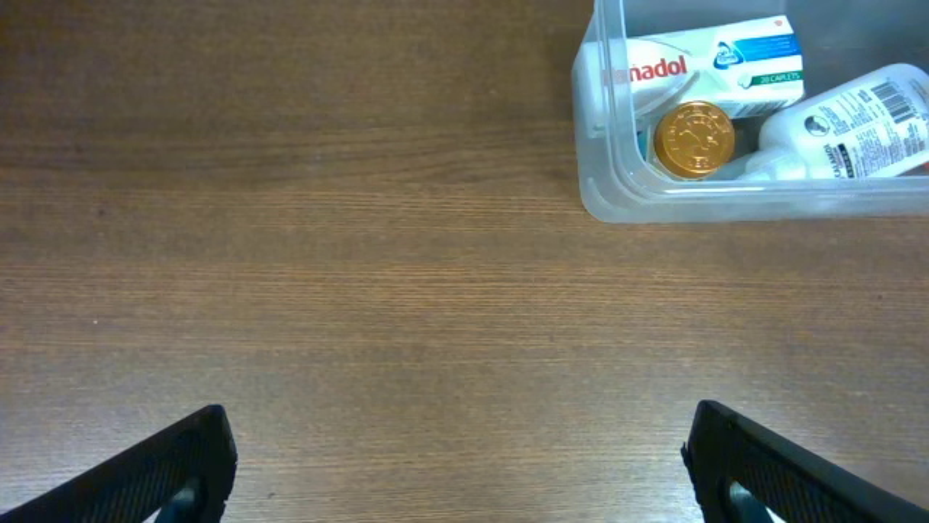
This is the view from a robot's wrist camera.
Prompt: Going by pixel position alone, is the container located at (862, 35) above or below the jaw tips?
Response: above

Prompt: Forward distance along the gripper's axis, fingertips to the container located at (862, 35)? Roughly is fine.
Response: 11 inches

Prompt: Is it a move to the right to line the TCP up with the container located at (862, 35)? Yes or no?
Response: yes

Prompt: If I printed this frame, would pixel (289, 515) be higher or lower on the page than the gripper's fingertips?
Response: lower

